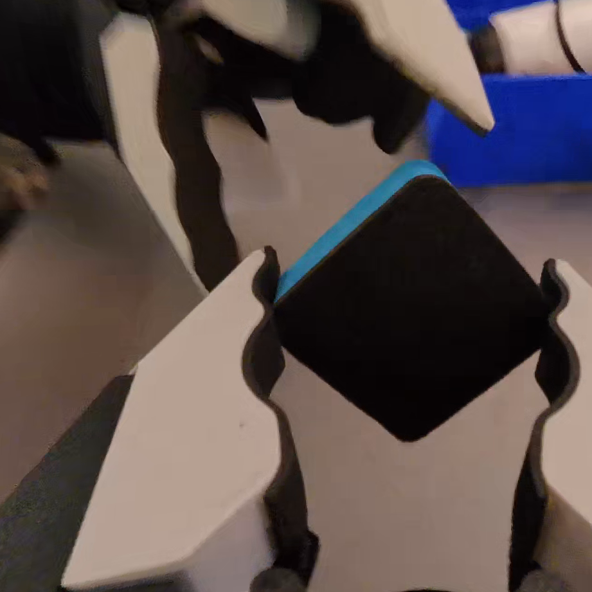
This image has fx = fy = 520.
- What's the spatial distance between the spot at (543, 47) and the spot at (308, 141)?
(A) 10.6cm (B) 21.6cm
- B
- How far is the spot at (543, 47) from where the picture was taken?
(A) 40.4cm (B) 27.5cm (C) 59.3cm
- A
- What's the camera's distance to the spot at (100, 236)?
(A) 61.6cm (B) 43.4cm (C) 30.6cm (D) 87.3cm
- B
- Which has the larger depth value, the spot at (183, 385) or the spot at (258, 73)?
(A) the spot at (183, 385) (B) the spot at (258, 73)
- B
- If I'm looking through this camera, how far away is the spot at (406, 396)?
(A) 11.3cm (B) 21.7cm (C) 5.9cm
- A
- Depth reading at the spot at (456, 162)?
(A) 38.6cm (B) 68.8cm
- A
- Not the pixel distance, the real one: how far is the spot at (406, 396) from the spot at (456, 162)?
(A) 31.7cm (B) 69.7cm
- A
